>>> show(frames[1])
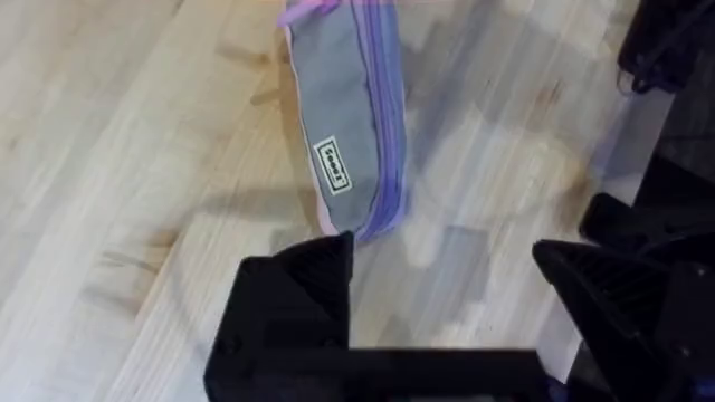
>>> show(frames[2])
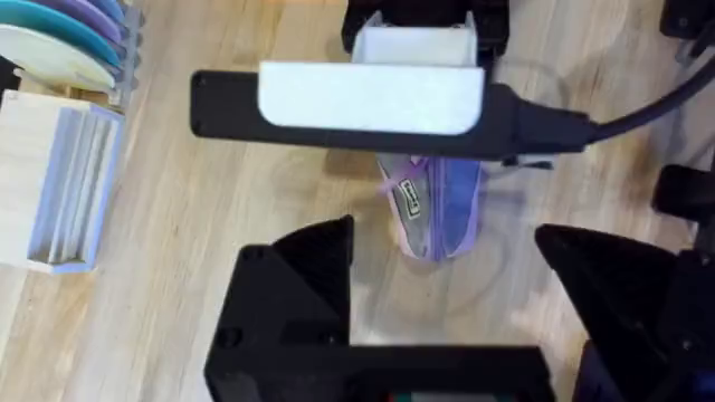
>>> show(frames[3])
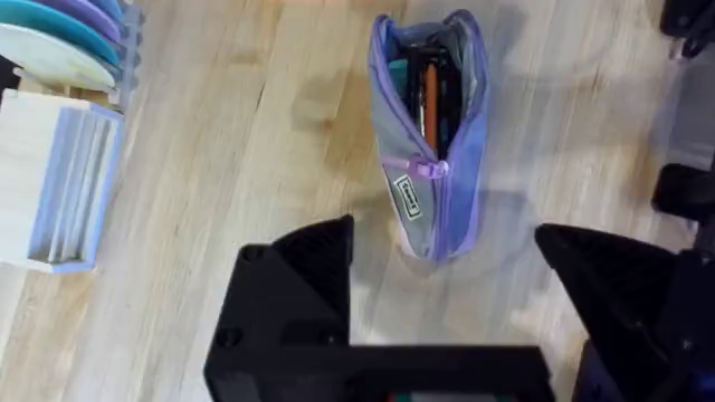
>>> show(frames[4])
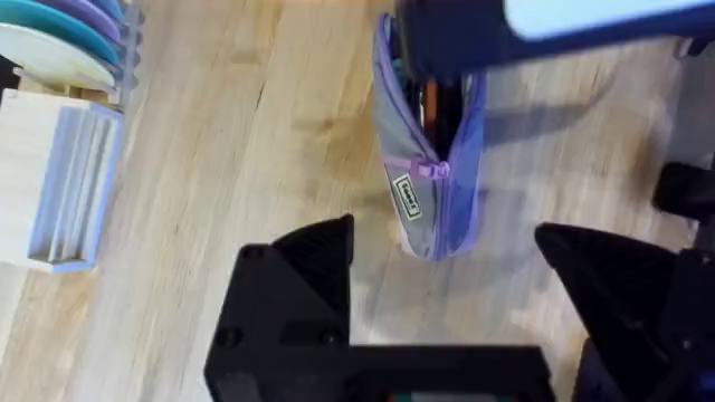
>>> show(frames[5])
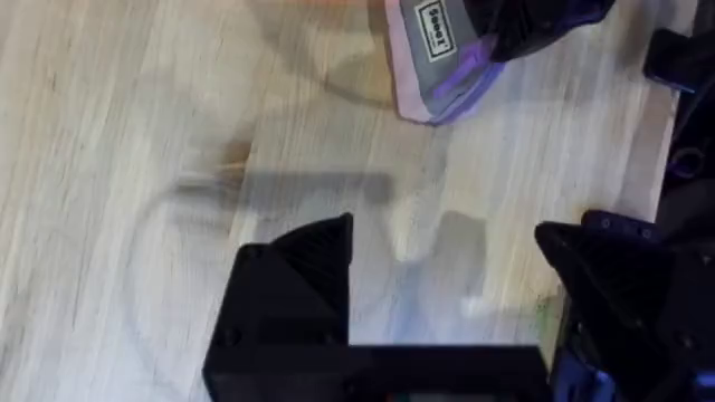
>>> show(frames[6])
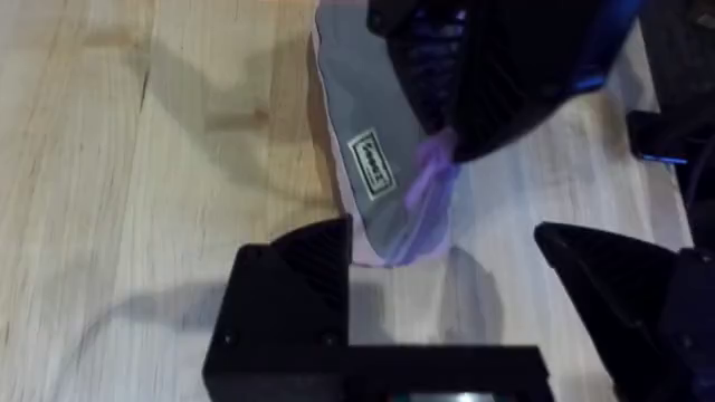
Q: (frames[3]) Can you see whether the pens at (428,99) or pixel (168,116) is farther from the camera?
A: pixel (168,116)
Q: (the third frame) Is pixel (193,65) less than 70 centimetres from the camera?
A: yes
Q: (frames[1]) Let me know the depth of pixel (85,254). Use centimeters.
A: 32.0 centimetres
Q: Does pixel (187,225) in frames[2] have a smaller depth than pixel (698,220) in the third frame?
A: no
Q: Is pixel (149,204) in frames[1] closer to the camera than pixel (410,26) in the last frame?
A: no
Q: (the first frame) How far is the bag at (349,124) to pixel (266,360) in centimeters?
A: 20.9 centimetres
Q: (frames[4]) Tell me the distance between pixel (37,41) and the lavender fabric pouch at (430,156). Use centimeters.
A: 38.9 centimetres
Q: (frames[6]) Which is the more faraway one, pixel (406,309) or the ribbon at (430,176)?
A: pixel (406,309)
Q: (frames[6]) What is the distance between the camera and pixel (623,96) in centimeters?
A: 38.2 centimetres
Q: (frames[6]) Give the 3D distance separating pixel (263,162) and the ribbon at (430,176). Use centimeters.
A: 14.8 centimetres
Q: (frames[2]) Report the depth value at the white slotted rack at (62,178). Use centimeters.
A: 44.2 centimetres
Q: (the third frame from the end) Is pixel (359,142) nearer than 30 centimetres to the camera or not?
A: no
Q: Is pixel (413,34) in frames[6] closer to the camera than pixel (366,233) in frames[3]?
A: yes
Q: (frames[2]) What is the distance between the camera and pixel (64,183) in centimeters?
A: 44.5 centimetres
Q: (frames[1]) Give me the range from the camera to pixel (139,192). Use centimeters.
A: 32.6 centimetres
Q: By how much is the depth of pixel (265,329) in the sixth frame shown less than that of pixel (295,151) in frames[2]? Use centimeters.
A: 31.7 centimetres
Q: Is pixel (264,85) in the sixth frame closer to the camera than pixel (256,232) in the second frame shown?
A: yes
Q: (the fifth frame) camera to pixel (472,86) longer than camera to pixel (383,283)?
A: no
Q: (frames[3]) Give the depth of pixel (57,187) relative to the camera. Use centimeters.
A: 44.0 centimetres
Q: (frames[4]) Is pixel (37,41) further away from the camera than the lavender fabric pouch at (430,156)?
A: yes
